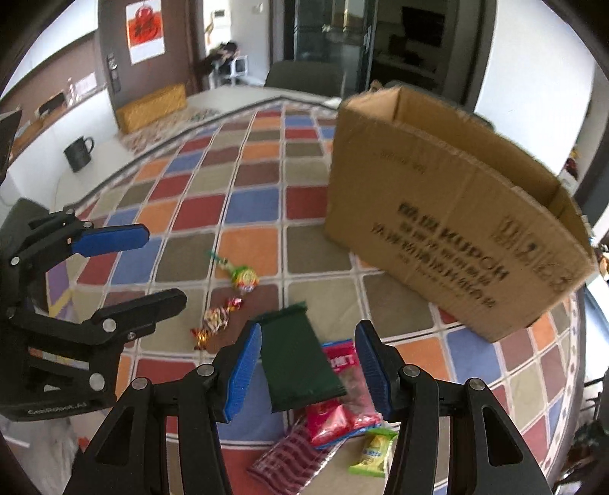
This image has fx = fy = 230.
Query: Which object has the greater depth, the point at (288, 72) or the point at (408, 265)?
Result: the point at (288, 72)
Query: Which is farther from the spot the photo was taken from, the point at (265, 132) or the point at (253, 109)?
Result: the point at (253, 109)
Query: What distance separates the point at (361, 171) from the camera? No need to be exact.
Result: 17cm
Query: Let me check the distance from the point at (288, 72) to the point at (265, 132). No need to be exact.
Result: 58cm
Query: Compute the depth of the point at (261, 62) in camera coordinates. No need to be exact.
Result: 141cm
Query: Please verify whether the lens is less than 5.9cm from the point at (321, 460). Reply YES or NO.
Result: NO
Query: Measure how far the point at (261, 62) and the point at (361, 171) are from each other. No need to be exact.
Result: 208cm
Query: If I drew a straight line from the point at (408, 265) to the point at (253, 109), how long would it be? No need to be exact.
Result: 60cm
